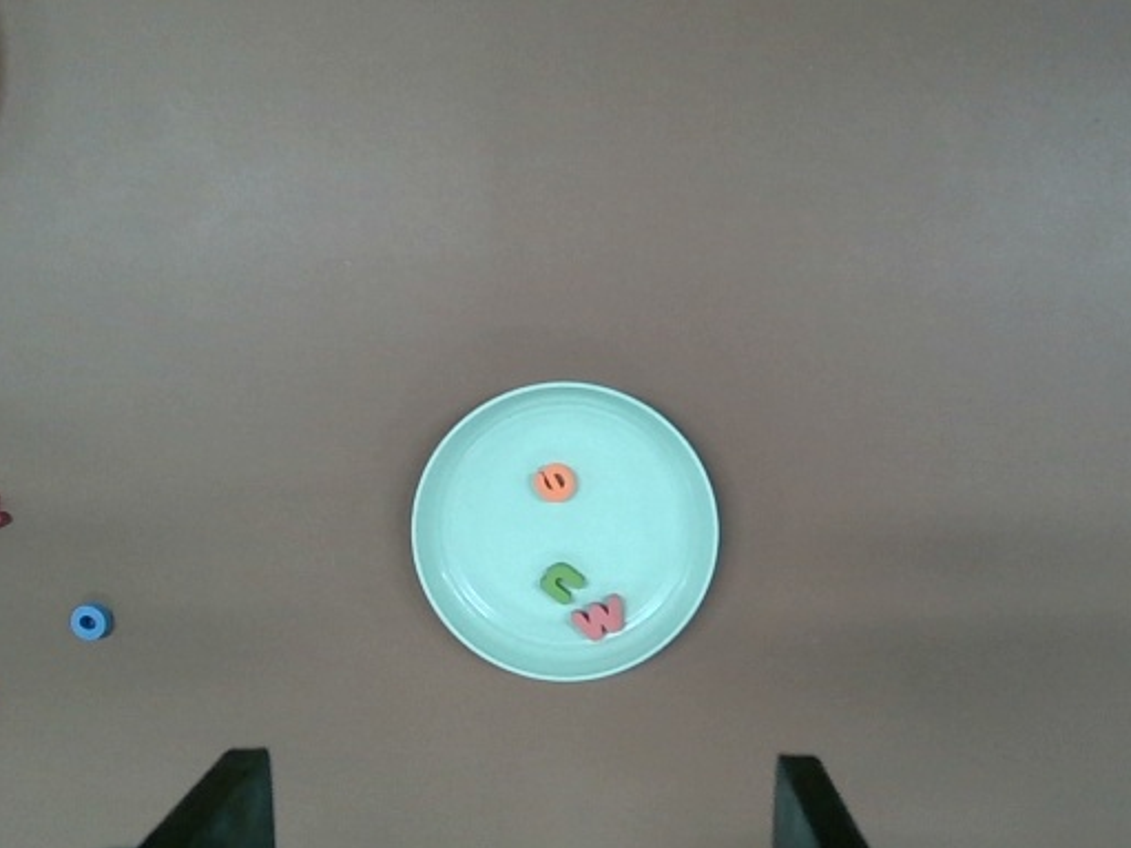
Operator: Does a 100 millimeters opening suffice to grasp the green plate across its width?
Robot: Nope
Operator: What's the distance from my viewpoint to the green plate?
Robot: 577 millimeters
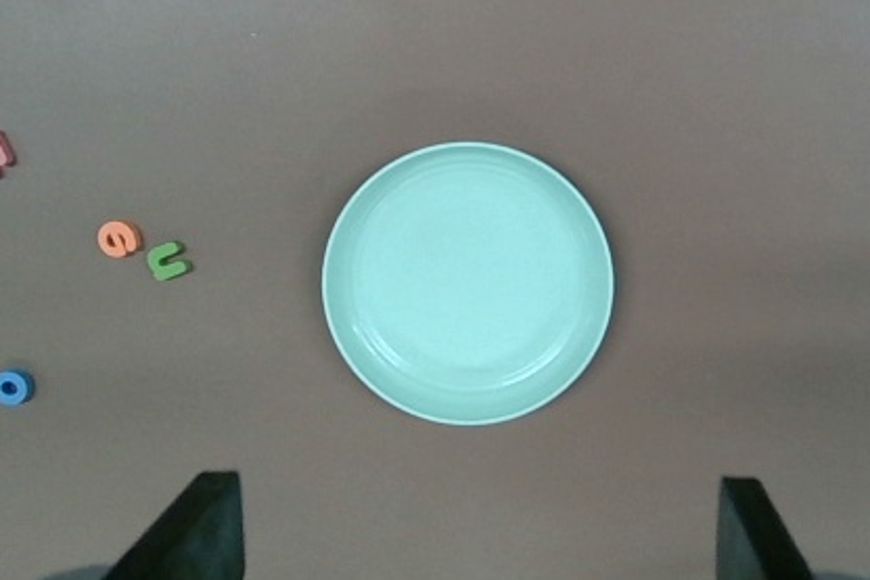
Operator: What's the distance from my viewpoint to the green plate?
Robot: 572 millimeters
